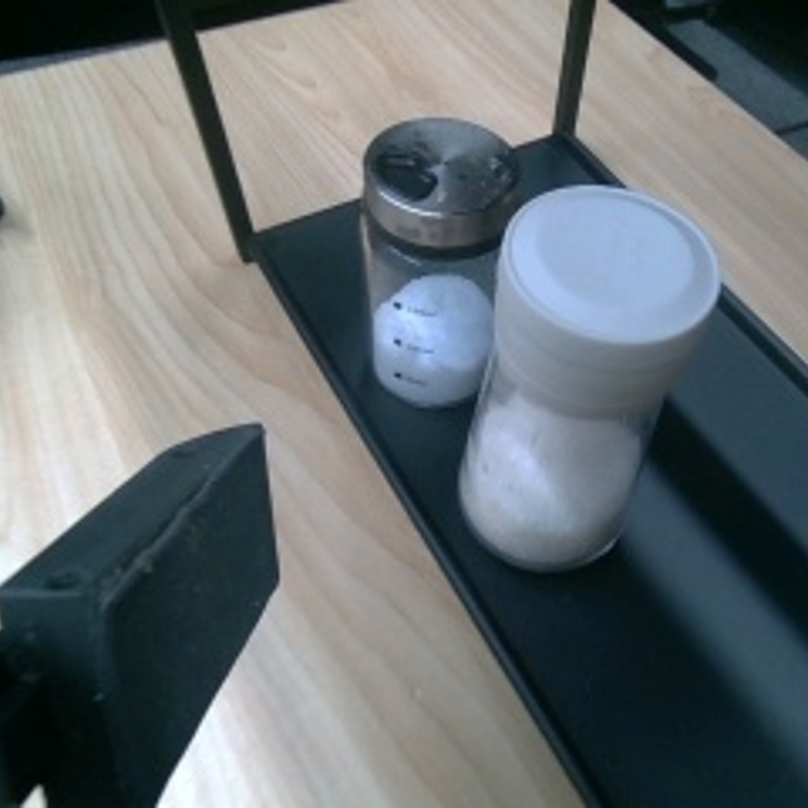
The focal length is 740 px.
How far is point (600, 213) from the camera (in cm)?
19.2
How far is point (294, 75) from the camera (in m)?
0.48
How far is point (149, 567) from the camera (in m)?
0.06
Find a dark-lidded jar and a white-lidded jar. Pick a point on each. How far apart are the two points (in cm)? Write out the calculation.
Dark-lidded jar: pixel (439, 163), depth ≈ 25.1 cm
White-lidded jar: pixel (607, 281), depth ≈ 18.1 cm
Difference in the image plane ≈ 7.1 cm
Depth difference = 25.1 − 18.1 = 7.0 cm
Total distance = √(difference in the image plane² + depth difference²) = √(7.1² + 7.0²) = 10.0 cm
